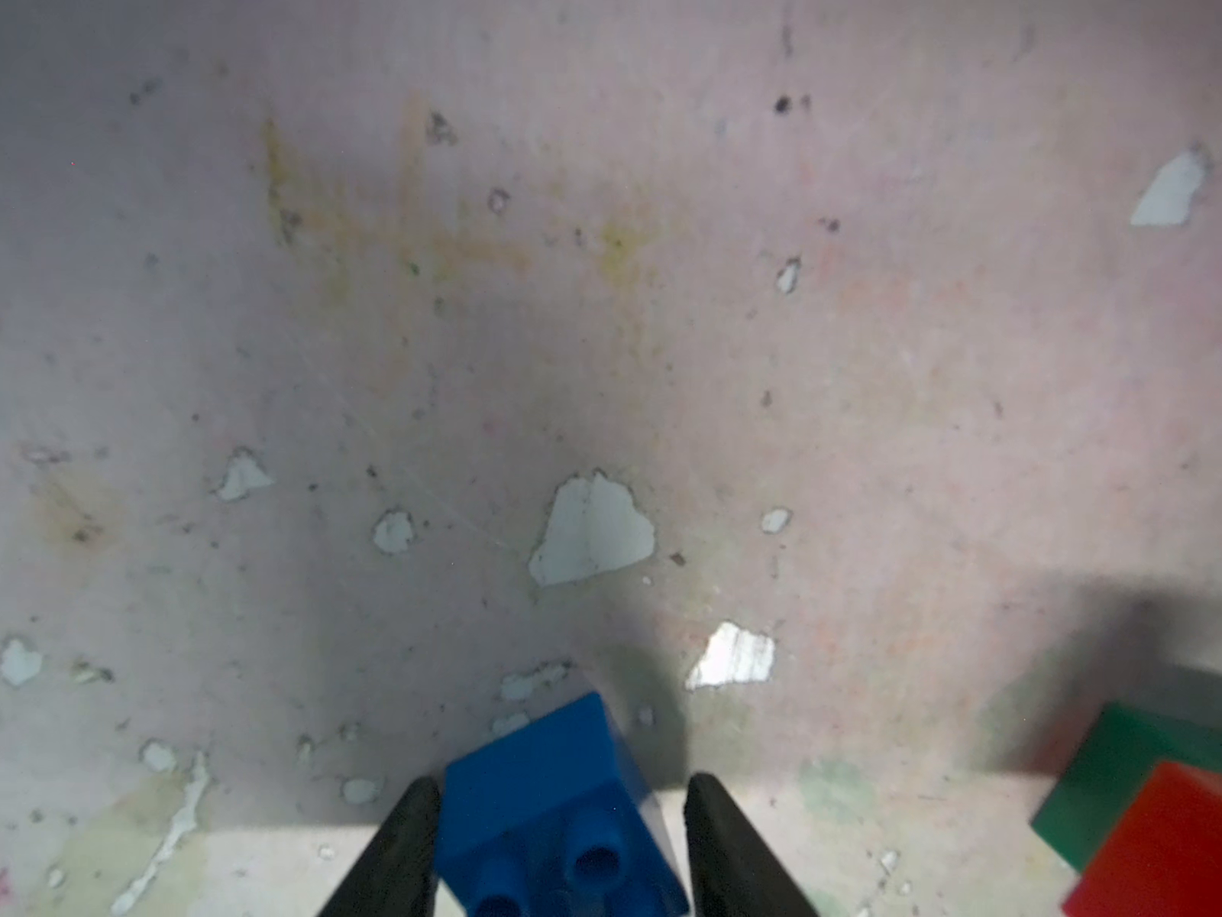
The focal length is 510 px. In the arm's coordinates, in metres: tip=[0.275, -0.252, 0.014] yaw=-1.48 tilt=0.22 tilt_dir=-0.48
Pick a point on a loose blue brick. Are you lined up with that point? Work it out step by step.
Loose blue brick: pixel (535, 811)
Going straight down, the gripper lands at: (563, 781)
Gap right in the picture ≈ -0.006 m
Gap up in the picture ≈ 0.011 m (measured in the arm's xy plane; from this camera angle, the point appears below the landing spot)
Picture right, in the arm's axes = (cos(yaw), sin(yaw)) = (cos(-1.48), sin(-1.48)) = (0.091, -0.996)
Picture up, in the arm's axes = (-sin(yaw), cos(yaw)) = (0.996, 0.091)
Move = gap right * picture right + gap up * picture up = -0.006 * (0.091, -0.996) + 0.011 * (0.996, 0.091) = (0.010, 0.007) m
Goal = tip + move = (0.275, -0.252) + (0.010, 0.007) = (0.285, -0.245) m
Length of the move = sqrt(0.010^2 + 0.007^2) = 0.012 m
Lined up (within 0.02 m)? 0.012 < 0.02, so yes
